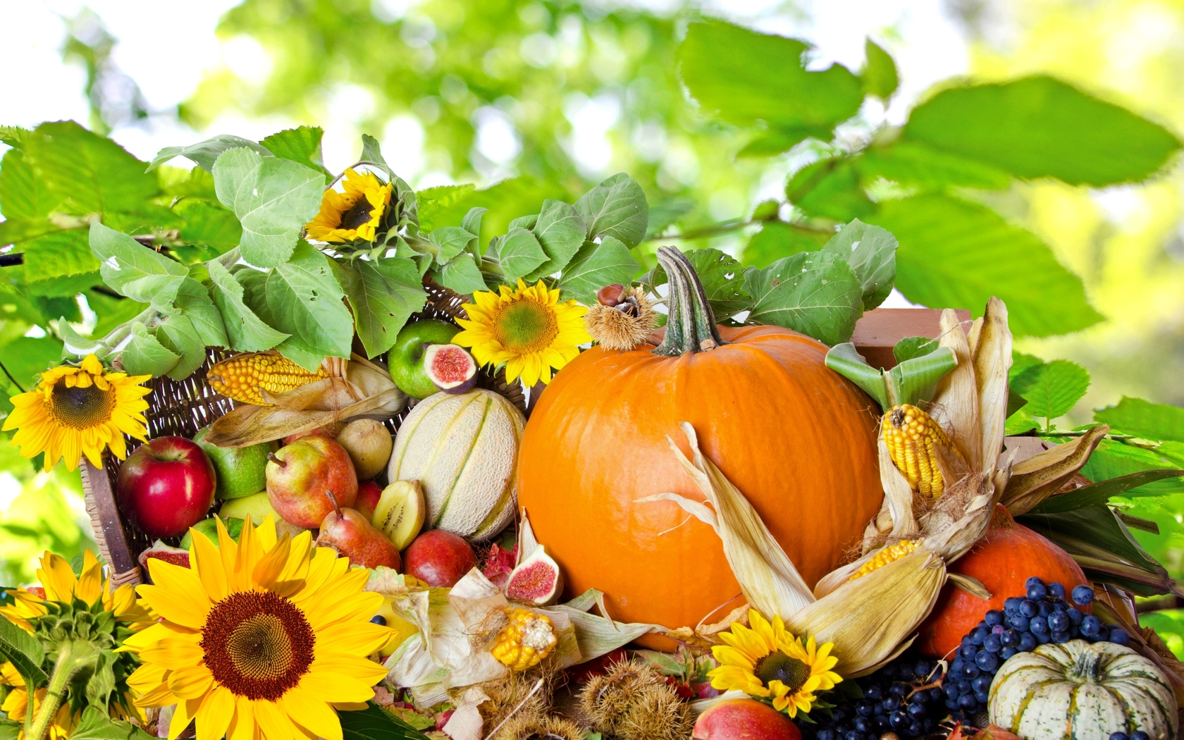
Depth estimate for the wicker basket, please. No need to be exact. Spell it out. -> eighty-seven centimetres
Find the true width of the orange pumpkin at (736,428). No need to be exact. Spell it out. -> twenty-four centimetres
Checking: how far is the dried corn husk at (313,407) from my camera right now? No need to be exact. Spell it out. -> eighty-seven centimetres
Any idea how wide the corn cob at (259,375) is? No need to be exact. Spell it out. -> four centimetres
